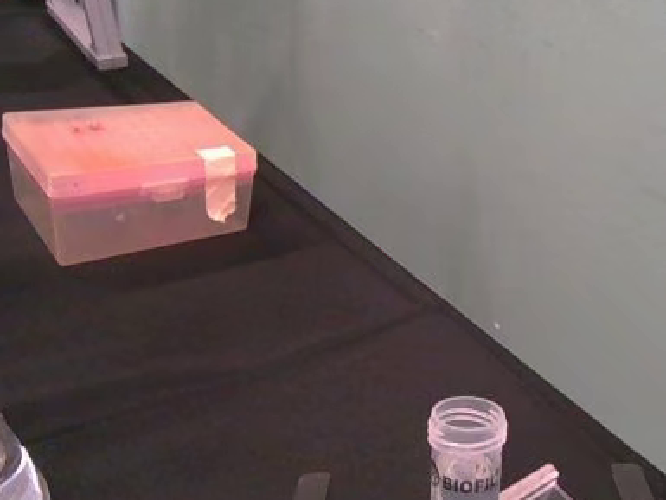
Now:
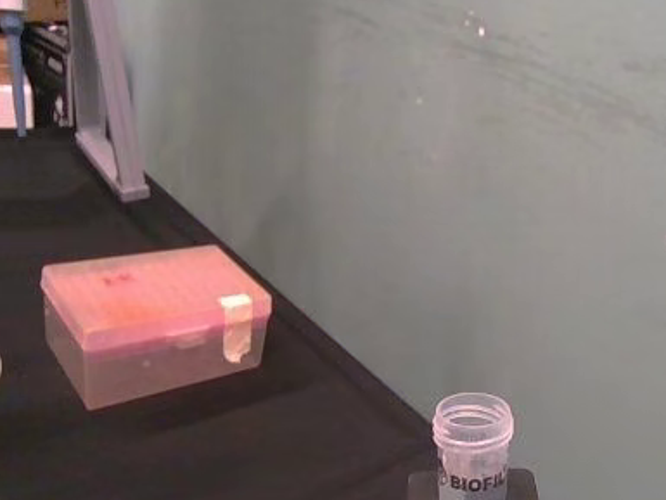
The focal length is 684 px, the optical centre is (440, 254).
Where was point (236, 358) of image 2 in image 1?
[220, 218]
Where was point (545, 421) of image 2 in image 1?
[548, 311]
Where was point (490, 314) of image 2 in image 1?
[492, 202]
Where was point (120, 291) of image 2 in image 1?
[89, 140]
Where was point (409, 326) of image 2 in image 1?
[408, 218]
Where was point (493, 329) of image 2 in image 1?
[496, 218]
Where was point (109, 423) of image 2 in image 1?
[83, 279]
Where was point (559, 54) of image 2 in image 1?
out of view
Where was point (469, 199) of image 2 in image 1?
[471, 80]
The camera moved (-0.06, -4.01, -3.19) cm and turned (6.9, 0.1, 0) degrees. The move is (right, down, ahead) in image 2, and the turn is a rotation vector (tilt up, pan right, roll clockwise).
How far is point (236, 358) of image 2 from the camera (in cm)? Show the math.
In image 1: (220, 218)
Lens distortion: small
Corrected for the turn = (220, 218) rotated by (-6.9, -0.1, 0) degrees = (218, 300)
Shift in y = 300 − 358 = -58 px
Pixels from centre = 300 − 254 = 46 px
Depth = (focal length × move down − pixels from centre × move ahead) ÷ shift = (684 × (-4.01) − 46 × (-3.19)) ÷ (-58) = (-2742.84 − (-146.74)) ÷ (-58) = -2596.1 ÷ (-58) = 44.8 cm
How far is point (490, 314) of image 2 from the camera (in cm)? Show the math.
In image 1: (492, 202)
Lens distortion: small
Corrected for the turn = (492, 202) rotated by (-6.9, -0.1, 0) degrees = (491, 284)
Shift in y = 284 − 314 = -30 px
Pixels from centre = 284 − 254 = 30 px
Depth = (focal length × move down − pixels from centre × move ahead) ÷ shift = (684 × (-4.01) − 30 × (-3.19)) ÷ (-30) = (-2742.84 − (-95.7)) ÷ (-30) = -2647.14 ÷ (-30) = 88.2 cm
